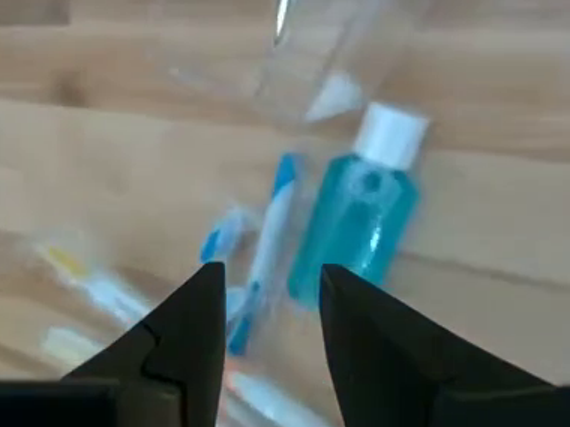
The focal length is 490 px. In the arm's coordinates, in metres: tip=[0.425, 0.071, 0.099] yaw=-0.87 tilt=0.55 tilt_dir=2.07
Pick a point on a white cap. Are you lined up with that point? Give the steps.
White cap: at (395, 128)
Spot straight below the gripper: (377, 196)
Error right in the image ≈ 0.003 m
Error up in the image ≈ 0.026 m
Image right, in the arm's axes = (cos(yaw), sin(yaw)) = (cos(-0.87), sin(-0.87)) = (0.645, -0.764)
Image up, in the arm's axes = (-sin(yaw), cos(yaw)) = (0.764, 0.645)
Move = error right × image right + error up × image up = 0.003 × (0.645, -0.764) + 0.026 × (0.764, 0.645) = (0.022, 0.014) m
Target = tip + move = (0.425, 0.071) + (0.022, 0.014) = (0.447, 0.085) m
Distance to move = √(0.022² + 0.014²) = 0.026 m
Lined up (within 0.02 m)? 0.026 ≥ 0.02, so no
